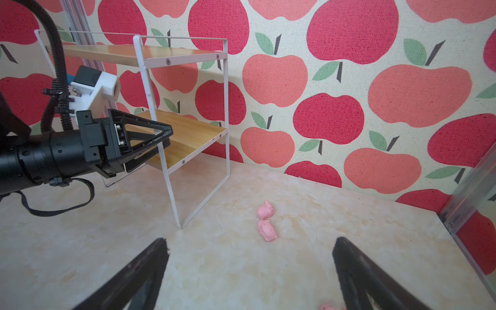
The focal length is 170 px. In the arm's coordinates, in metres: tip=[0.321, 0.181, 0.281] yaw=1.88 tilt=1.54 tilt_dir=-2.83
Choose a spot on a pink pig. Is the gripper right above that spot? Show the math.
Pink pig: pixel (267, 231)
Spot straight below the gripper: below the image
Gap right in the image: about 0.048 m
Gap up in the image: about 0.187 m
Image right, in the arm's axes = (cos(yaw), sin(yaw)) = (cos(1.88), sin(1.88)) = (-0.304, 0.953)
Image up, in the arm's axes = (-sin(yaw), cos(yaw)) = (-0.953, -0.304)
Move = gap right * image right + gap up * image up = 0.048 * (-0.304, 0.953) + 0.187 * (-0.953, -0.304) = (-0.193, -0.011) m
Target = tip + move = (0.321, 0.181) + (-0.193, -0.011) = (0.128, 0.170) m
Length of the move = sqrt((-0.193)^2 + (-0.011)^2) = 0.193 m
Lined up (within 0.02 m)? 0.193 >= 0.02, so no
